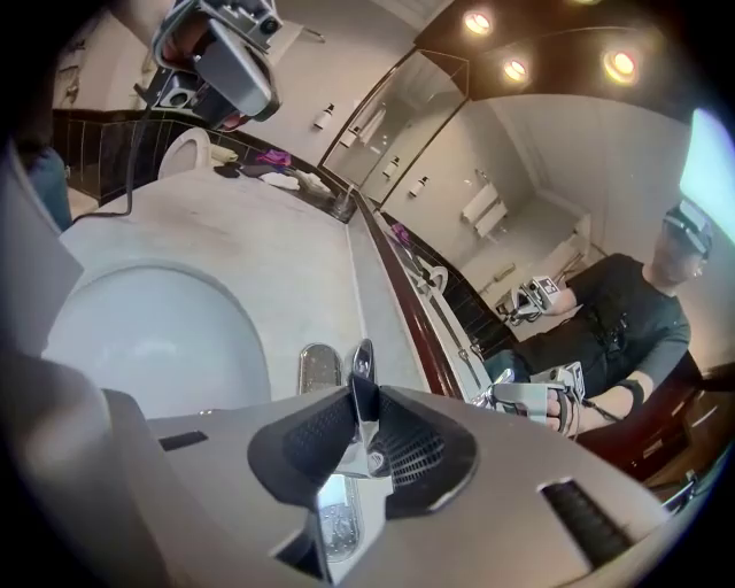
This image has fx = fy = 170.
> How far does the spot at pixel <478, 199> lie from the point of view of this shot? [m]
1.190m
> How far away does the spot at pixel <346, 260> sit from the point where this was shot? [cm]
51.6cm
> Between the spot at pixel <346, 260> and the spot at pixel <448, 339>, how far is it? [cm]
45.4cm
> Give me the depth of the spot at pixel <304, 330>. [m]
0.264m
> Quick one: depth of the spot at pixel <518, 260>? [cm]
127.3cm
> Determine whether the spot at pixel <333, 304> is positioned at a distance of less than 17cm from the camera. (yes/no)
No
